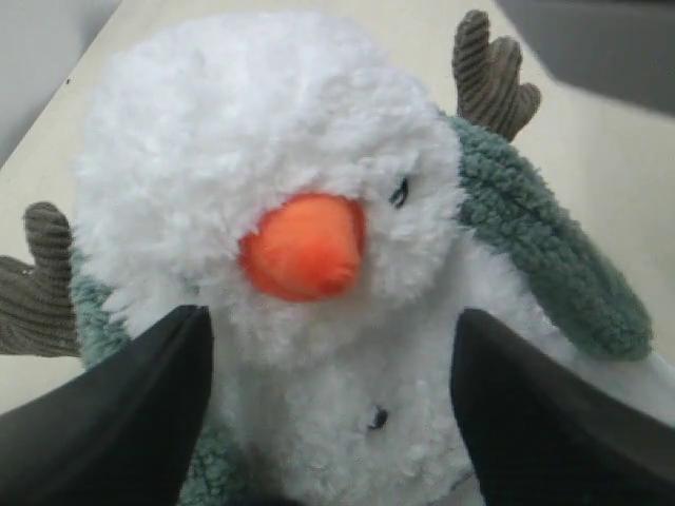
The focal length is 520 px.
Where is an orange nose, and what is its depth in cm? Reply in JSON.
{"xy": [303, 255], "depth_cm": 10.4}
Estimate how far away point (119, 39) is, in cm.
51.3
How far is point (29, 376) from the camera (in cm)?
30.1
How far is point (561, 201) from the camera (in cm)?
28.4
